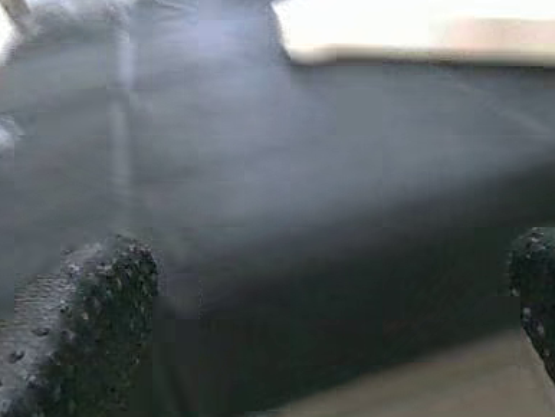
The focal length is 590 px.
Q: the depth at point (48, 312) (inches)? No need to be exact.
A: 3 inches
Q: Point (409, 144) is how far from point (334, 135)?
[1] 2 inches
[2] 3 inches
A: [1] 2 inches
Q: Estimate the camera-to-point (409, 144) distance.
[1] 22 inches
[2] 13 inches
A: [2] 13 inches
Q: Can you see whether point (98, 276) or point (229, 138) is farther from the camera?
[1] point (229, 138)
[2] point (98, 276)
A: [1] point (229, 138)
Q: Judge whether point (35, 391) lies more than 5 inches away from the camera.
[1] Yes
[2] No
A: [2] No
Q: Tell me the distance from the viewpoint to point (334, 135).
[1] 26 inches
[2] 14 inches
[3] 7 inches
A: [2] 14 inches
